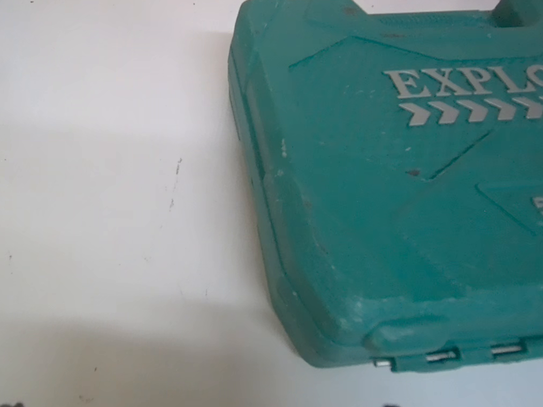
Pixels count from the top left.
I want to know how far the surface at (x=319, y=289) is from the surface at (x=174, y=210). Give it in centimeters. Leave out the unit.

9.7

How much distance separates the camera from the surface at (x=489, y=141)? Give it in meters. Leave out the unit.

0.172

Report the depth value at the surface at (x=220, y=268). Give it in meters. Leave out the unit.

0.174

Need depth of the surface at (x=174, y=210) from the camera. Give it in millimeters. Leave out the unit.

188

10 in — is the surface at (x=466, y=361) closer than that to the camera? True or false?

True

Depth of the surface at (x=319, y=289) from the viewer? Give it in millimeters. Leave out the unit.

123

